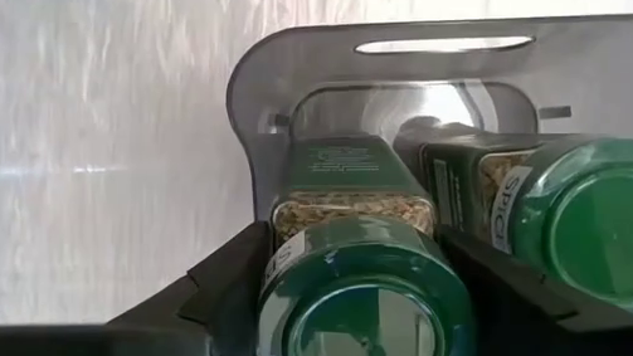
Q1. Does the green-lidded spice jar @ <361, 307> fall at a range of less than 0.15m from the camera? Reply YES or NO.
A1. YES

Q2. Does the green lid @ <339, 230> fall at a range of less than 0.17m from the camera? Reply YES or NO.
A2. YES

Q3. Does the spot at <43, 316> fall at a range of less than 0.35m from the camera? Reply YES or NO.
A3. YES

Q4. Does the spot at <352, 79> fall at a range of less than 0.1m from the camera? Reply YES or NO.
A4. NO

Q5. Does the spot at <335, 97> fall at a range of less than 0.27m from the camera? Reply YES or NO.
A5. YES

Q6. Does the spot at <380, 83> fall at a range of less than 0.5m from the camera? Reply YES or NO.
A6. YES

